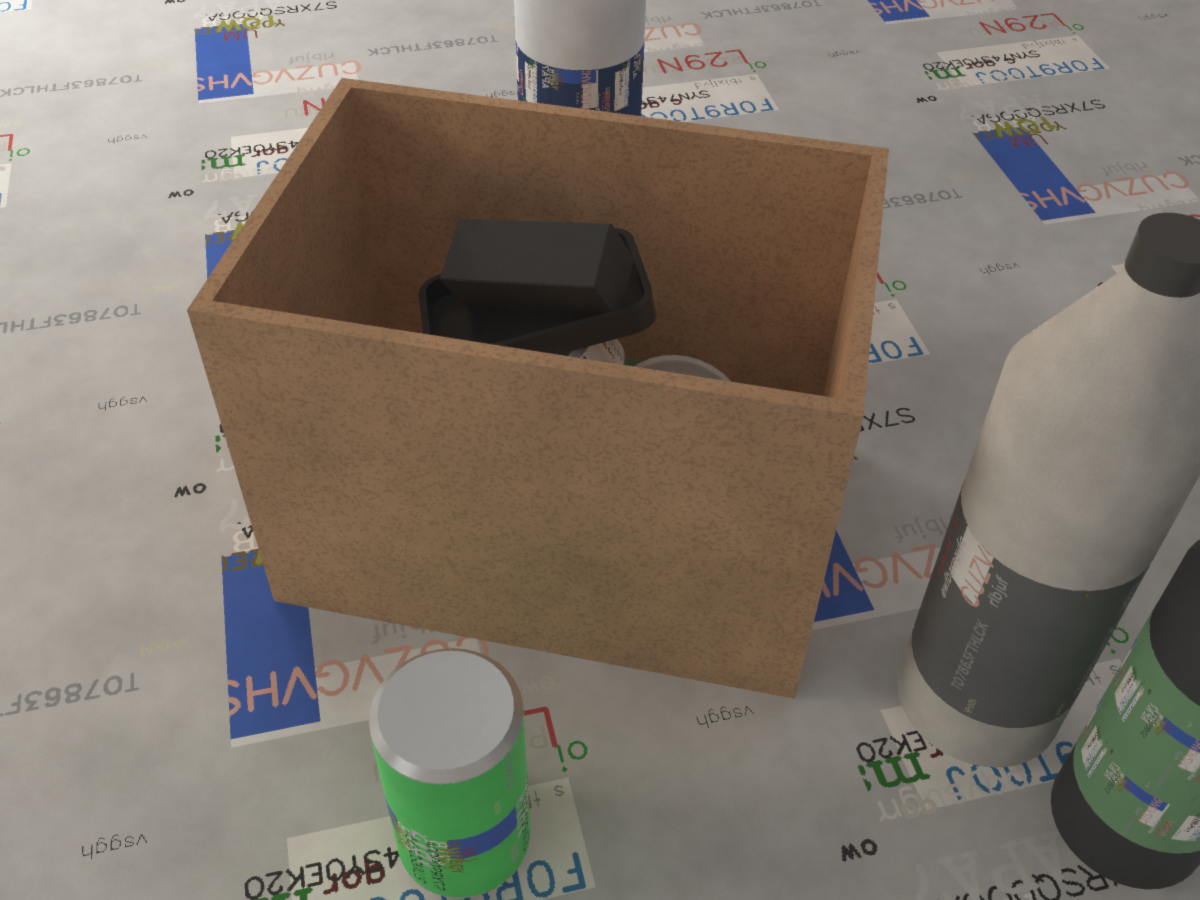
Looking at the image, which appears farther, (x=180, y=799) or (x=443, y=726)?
(x=180, y=799)

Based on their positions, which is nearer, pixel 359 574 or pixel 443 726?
pixel 443 726

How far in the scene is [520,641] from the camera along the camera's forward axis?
27.36 inches

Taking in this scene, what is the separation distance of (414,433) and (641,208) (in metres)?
0.205

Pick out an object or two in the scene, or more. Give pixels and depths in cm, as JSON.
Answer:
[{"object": "can", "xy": [454, 770], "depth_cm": 51.4}]

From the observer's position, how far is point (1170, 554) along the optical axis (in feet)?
2.463

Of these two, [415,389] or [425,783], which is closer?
[425,783]

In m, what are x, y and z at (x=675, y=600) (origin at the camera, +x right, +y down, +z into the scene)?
(0.039, 0.077, 0.637)

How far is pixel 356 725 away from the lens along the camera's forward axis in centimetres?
66.4

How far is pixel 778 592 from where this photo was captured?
2.017 ft

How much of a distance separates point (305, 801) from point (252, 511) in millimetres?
152

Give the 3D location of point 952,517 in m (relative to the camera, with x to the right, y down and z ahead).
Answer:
(0.166, 0.032, 0.590)

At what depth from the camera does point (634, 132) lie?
2.186 ft

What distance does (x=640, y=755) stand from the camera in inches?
25.77

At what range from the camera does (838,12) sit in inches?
46.96

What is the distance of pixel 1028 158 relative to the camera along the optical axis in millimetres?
1032

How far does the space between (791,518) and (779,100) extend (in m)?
0.617

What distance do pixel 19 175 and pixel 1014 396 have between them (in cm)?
82.2
